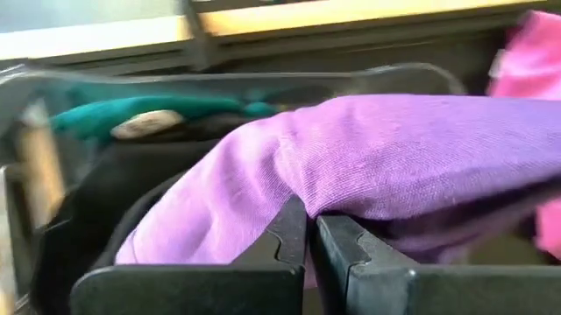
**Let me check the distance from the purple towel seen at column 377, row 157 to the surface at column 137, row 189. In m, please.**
0.163

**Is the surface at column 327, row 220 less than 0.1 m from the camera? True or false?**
True

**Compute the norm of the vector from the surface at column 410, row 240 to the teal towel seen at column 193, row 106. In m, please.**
0.162

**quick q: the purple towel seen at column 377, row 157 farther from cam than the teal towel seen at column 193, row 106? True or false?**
False

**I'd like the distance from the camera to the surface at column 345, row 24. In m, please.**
0.243

